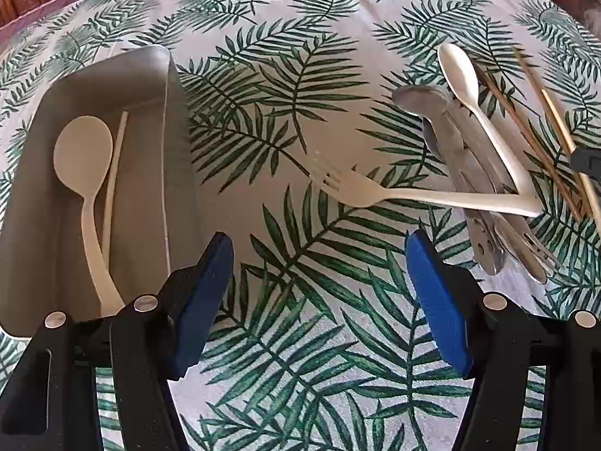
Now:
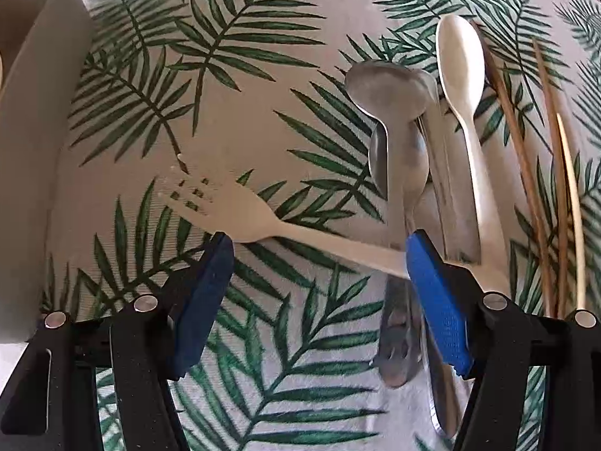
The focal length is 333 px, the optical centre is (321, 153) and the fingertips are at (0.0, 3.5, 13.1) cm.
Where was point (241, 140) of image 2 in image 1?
[341, 149]
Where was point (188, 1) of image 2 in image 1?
[258, 70]
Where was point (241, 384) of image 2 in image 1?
[396, 301]
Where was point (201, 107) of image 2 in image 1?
[304, 136]
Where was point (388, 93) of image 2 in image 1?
[422, 102]
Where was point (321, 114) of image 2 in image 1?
[385, 124]
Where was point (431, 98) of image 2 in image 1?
[448, 100]
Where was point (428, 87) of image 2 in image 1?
[444, 94]
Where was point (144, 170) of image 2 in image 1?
[277, 183]
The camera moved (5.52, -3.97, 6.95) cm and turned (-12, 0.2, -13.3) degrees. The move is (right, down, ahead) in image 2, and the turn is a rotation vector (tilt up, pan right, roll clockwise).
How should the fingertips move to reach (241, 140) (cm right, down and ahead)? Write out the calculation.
In image 1: (341, 149)
Lens distortion: small
With the camera's turn undone = (341, 149) rotated by (12, -0.2, 13.3) degrees = (349, 83)
Disparity in x = 349 - 241 = 108 px
Pixels from centre = 349 - 321 = 28 px
Depth = (focal length * move right - pixels from centre * move ahead) / disparity = (333 * 5.52 - 28 * 6.95) / 108 = (1838.16 - 194.6) / 108 = 1643.56 / 108 = 15.2 cm
Right of the camera = (x - centre x) * depth / focal length = (241 - 321) * 15.2 / 333 = -3.7 cm
Down from the camera = (y - centre y) * depth / focal length = (140 - 153) * 15.2 / 333 = -0.6 cm
Offset = (right, down, depth) - fingertips = (-3.7, -0.6, 15.2) - (0.0, 3.5, 13.1) = (-3.7, -4.1, 2.1) cm
Between the fingers? no
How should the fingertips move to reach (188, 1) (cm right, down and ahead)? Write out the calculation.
In image 1: (258, 70)
Lens distortion: too large to triangulate
Depth by eye: about 18.8 cm
Right of the camera: about -8.6 cm
Down from the camera: about -9.9 cm
Offset = (right, down, depth) - fingertips = (-8.6, -9.9, 18.8) - (0.0, 3.5, 13.1) = (-8.6, -13.4, 5.7) cm
Between the fingers? no
